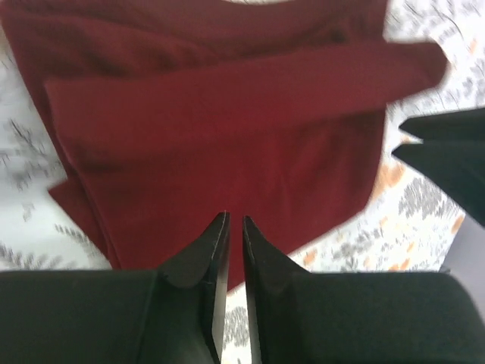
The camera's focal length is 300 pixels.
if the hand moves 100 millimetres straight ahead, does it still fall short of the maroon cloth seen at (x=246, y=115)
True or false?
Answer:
False.
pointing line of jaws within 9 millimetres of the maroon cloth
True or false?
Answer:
False.
